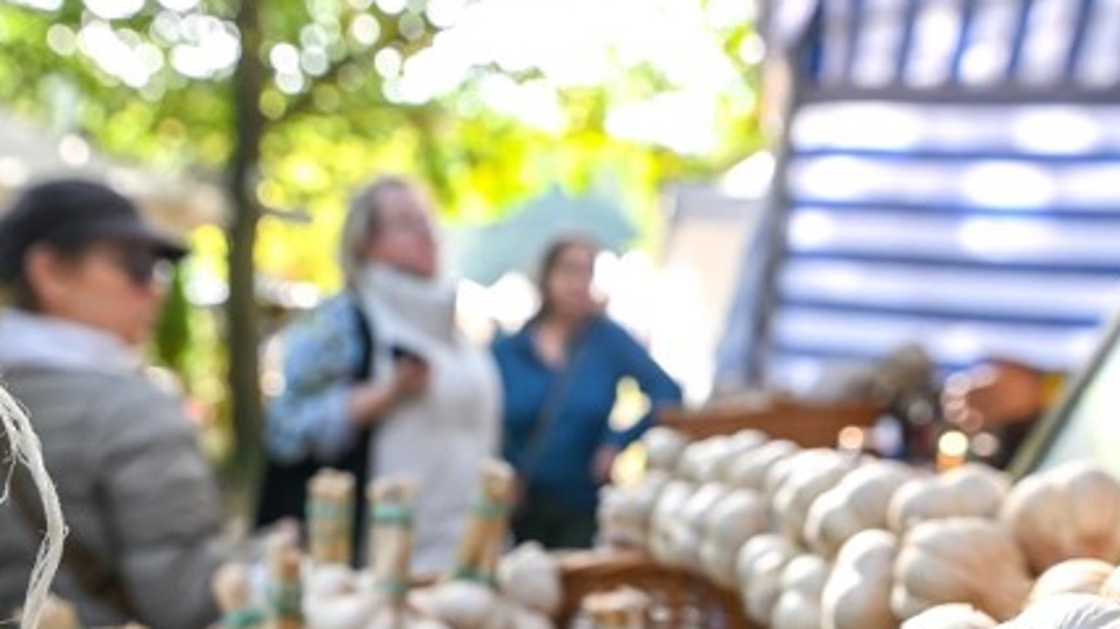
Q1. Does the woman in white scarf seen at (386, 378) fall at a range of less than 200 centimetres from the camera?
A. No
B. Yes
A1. A

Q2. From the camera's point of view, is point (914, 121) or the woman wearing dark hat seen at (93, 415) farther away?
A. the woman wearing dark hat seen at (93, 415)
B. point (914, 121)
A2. B

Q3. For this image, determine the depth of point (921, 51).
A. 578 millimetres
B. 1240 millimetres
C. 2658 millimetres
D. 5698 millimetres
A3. D

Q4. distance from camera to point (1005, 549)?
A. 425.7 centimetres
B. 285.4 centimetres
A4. B

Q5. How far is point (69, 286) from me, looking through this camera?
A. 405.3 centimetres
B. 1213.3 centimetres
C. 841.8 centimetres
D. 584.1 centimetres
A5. A

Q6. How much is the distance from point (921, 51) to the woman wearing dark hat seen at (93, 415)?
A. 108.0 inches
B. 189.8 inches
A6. A

